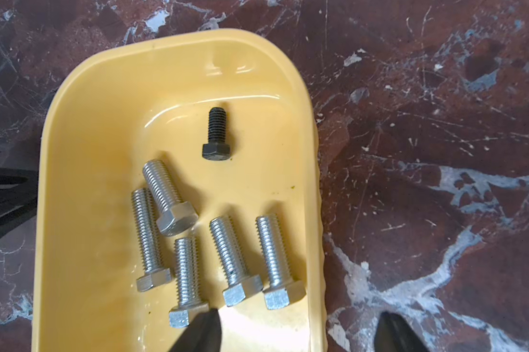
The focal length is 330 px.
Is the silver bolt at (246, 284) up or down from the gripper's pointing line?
down

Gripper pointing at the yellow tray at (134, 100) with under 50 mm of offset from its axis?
nope

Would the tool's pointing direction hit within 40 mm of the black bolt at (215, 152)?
nope

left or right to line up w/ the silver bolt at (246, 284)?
left

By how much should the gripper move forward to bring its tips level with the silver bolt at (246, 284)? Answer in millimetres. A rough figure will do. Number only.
74

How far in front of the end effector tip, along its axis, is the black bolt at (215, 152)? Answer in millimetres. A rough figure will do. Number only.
122

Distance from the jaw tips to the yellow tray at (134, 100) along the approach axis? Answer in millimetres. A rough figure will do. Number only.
150

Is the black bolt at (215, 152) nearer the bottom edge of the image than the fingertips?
nope

